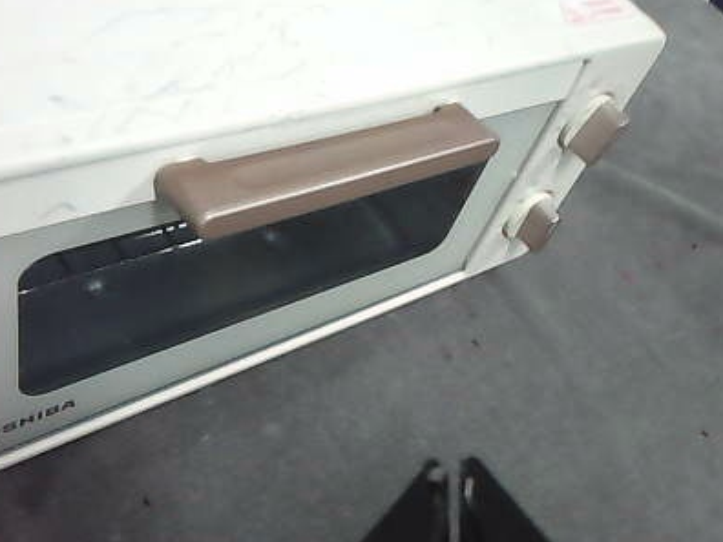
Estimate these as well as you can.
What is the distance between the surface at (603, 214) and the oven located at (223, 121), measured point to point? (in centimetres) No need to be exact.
Close to 44 cm.
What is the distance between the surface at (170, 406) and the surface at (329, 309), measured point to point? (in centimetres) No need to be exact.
Close to 9 cm.
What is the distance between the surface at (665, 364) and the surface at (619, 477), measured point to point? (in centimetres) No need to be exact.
Close to 11 cm.
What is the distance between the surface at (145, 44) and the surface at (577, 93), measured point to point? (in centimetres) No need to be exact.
Close to 22 cm.
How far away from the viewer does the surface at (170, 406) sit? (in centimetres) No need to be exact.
The surface at (170, 406) sits about 44 cm away.
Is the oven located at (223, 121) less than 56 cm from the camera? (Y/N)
Y
